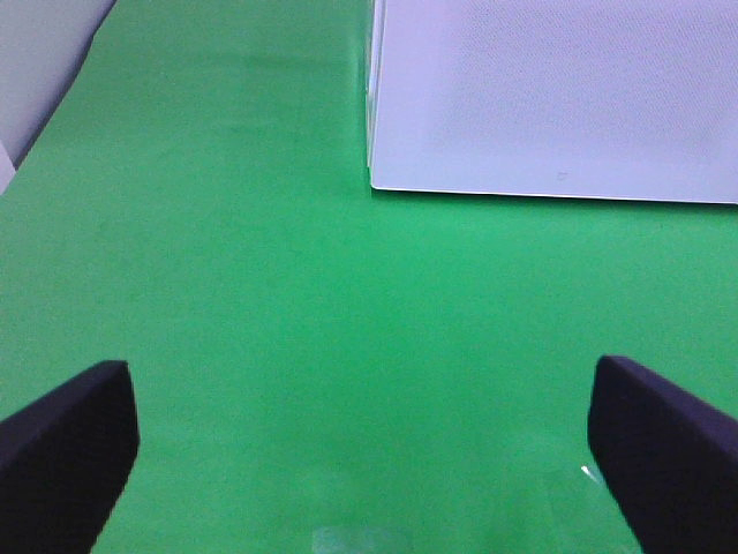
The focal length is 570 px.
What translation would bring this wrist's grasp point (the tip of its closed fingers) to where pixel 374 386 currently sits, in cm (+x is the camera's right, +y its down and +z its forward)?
(0.5, 6.2, 27.8)

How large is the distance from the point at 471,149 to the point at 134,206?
0.989 feet

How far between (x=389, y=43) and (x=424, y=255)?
0.172 m

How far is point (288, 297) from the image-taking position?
17.54 inches

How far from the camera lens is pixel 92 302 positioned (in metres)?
0.436

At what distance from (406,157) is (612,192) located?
7.93 inches

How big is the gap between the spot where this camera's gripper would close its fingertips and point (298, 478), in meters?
0.265

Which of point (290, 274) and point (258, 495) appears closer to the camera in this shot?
point (258, 495)

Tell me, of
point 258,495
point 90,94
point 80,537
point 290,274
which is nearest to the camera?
point 80,537

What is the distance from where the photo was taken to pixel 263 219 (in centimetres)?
49.9

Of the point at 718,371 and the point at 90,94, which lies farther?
the point at 90,94

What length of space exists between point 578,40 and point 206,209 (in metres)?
0.333

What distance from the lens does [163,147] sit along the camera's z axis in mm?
559

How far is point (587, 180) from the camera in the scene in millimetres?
533

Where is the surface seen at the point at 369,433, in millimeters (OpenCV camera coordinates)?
(2, 120, 377)

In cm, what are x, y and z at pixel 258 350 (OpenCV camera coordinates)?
(-7.9, 7.2, 41.4)

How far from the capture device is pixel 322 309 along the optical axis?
438mm

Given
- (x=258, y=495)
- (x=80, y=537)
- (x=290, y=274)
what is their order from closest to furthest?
(x=80, y=537), (x=258, y=495), (x=290, y=274)

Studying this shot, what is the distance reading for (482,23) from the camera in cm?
42.4

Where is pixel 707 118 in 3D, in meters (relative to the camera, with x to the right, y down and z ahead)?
(0.286, -0.112, 0.484)

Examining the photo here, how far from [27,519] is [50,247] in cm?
44.1

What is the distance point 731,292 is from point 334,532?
37.6cm

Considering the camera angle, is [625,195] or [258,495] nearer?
[258,495]

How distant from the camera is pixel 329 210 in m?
0.508

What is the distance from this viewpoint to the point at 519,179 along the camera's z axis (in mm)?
532

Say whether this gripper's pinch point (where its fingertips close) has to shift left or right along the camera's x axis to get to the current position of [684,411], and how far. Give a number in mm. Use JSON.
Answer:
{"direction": "right", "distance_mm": 52}

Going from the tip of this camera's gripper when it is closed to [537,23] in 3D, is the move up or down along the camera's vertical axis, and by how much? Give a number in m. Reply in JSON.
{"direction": "up", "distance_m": 0.200}
